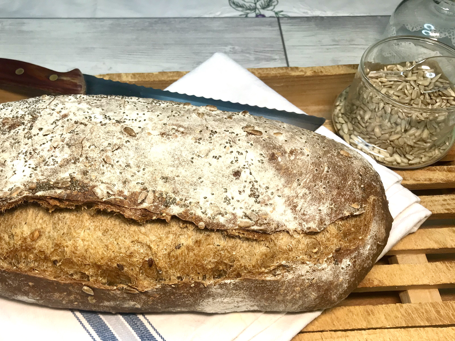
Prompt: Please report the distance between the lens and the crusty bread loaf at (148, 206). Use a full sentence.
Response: The photo places the crusty bread loaf at (148, 206) at a depth of 37.8 centimetres.

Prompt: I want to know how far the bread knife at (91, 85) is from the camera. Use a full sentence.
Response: The distance between the camera and the bread knife at (91, 85) comes out to 48.8 centimetres.

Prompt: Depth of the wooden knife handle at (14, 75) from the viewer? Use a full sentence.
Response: Seen from the camera, the wooden knife handle at (14, 75) lies at a depth of 48.4 centimetres.

